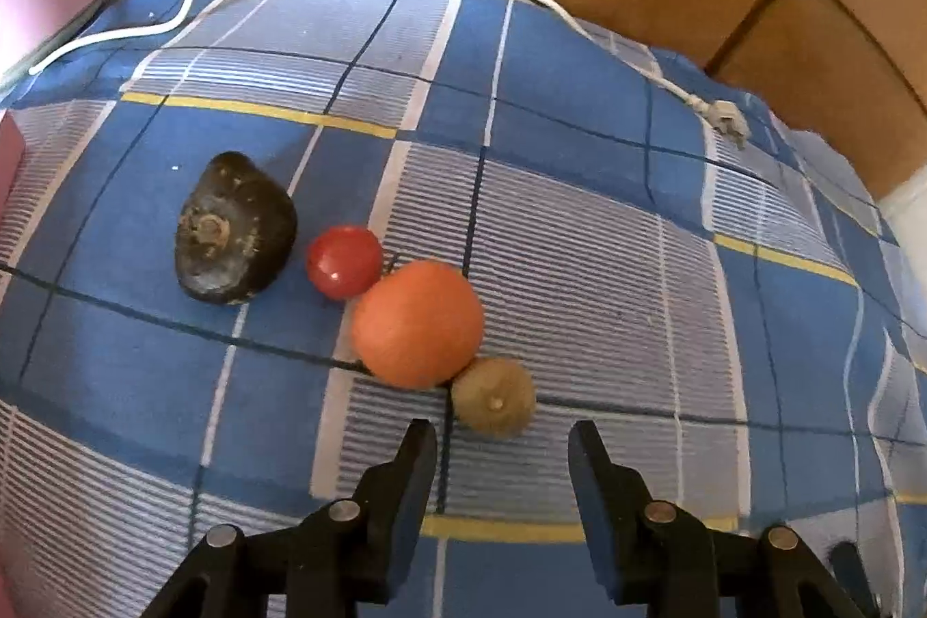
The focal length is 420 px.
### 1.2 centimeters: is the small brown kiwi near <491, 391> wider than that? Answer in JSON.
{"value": true}

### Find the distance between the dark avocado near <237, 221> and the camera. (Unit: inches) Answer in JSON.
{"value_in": 4.2}

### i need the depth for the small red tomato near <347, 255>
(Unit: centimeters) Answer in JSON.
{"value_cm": 12.4}

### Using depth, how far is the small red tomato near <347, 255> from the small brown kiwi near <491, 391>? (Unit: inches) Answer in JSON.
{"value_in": 2.4}

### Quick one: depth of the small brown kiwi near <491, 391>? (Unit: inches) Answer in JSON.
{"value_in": 4.7}

